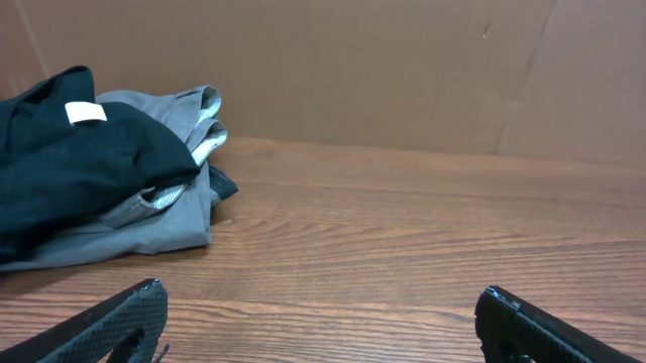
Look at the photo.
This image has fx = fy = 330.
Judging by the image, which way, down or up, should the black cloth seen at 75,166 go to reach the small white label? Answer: up
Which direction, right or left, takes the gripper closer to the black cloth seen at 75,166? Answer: left
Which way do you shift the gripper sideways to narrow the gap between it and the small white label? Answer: left
